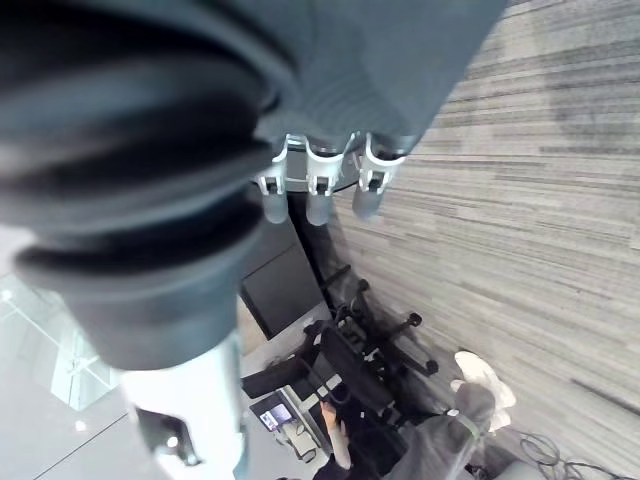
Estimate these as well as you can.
The range from the camera to the spot at pixel (346, 106) is 54 millimetres.
The range from the camera to the spot at pixel (602, 155) is 527 millimetres.
The range from the camera to the spot at pixel (523, 128) is 603 millimetres.
